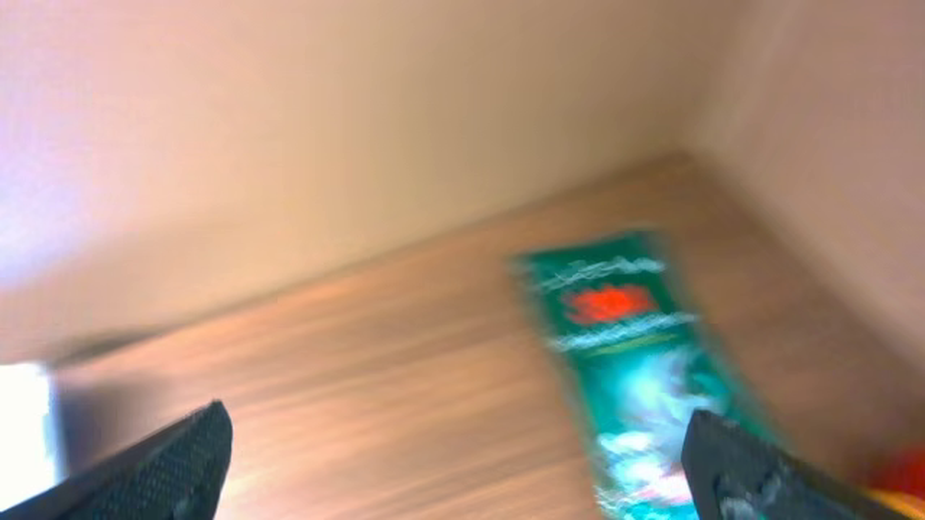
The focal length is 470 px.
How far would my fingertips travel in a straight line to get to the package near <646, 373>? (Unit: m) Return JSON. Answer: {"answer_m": 0.346}
